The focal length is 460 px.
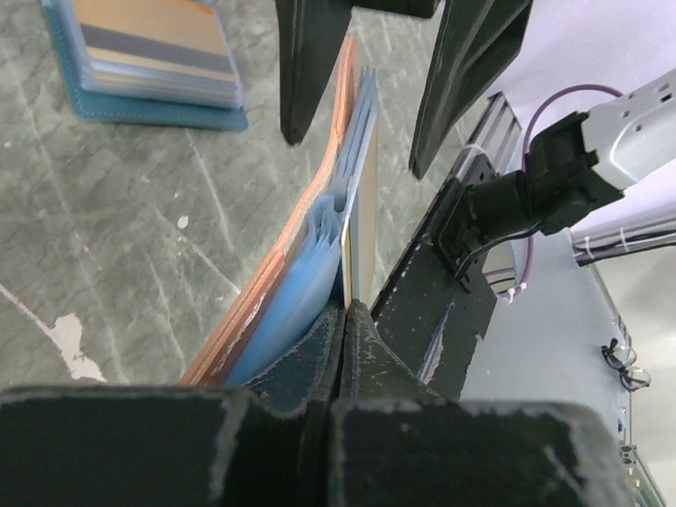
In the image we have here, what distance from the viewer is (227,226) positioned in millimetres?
274

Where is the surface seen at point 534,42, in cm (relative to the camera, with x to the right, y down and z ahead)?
(27.8, -29.7, 62.3)

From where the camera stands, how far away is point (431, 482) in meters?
0.030

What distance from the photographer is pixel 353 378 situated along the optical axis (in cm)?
8.3

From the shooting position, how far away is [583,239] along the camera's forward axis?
74.2 centimetres

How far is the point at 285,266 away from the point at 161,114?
19.5 cm

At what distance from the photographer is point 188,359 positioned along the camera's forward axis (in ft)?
0.778

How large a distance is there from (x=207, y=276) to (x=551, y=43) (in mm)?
596

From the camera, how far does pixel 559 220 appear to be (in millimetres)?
411

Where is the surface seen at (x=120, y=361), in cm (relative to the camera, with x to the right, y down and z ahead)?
(-9.9, 5.0, 21.5)

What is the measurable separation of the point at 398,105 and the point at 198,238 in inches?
10.96

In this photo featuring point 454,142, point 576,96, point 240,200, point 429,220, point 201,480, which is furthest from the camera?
point 576,96

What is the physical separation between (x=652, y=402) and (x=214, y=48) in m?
1.251

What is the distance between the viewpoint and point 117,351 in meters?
0.215

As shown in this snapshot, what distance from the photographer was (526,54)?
63.7 centimetres

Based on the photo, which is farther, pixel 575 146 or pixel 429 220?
pixel 429 220

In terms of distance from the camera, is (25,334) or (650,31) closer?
(25,334)

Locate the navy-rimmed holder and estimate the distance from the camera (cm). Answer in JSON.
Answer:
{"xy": [133, 110], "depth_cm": 24.5}
